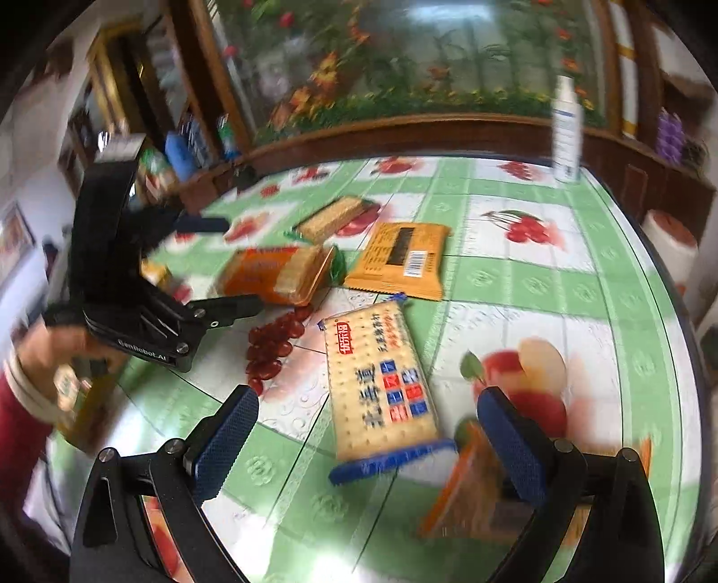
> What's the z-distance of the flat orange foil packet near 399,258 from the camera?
23.0 centimetres.
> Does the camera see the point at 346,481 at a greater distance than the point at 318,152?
Nope.
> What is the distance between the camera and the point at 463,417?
14.7 centimetres.
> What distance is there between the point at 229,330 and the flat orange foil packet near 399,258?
17.2 centimetres.
